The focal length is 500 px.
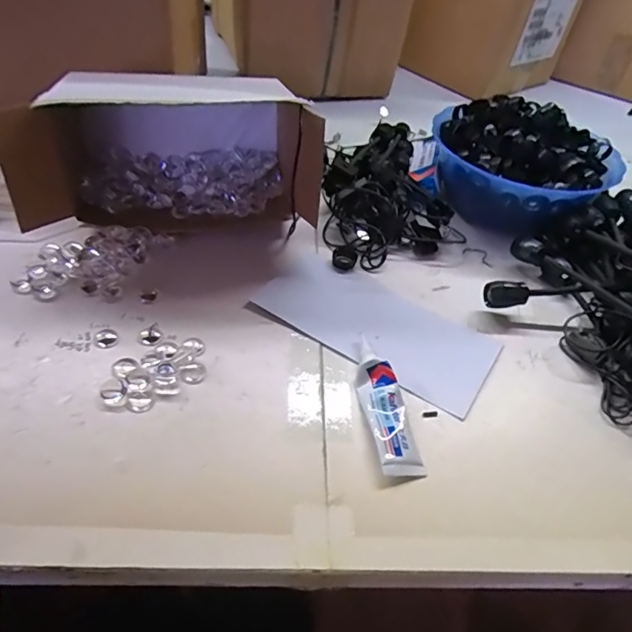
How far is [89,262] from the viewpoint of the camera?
20.14 inches

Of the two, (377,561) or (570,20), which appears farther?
(570,20)

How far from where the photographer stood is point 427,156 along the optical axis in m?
0.717

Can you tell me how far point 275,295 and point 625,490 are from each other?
35.8 centimetres

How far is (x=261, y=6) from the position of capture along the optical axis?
2.646ft

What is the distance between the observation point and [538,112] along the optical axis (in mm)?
675

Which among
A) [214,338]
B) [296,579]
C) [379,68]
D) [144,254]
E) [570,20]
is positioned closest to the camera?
[296,579]

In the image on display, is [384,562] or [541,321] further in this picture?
[541,321]

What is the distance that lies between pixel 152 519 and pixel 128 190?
1.300 feet

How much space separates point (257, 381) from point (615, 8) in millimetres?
1109

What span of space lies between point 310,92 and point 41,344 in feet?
2.144

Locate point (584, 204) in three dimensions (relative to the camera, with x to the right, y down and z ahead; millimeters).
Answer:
(324, -133, 607)

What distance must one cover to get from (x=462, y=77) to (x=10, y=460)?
95.5 cm

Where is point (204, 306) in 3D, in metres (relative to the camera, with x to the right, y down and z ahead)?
(-0.113, -0.009, 0.502)

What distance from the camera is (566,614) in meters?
0.876

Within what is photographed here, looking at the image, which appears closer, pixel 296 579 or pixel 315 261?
pixel 296 579

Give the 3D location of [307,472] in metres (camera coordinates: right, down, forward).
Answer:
(-0.007, 0.121, 0.377)

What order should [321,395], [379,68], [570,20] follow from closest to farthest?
[321,395]
[379,68]
[570,20]

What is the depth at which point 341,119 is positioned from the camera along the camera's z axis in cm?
84.6

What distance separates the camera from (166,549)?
32.2 centimetres

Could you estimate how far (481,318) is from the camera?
20.71 inches

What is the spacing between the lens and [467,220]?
2.210 feet

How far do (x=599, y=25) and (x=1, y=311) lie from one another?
1.208 metres
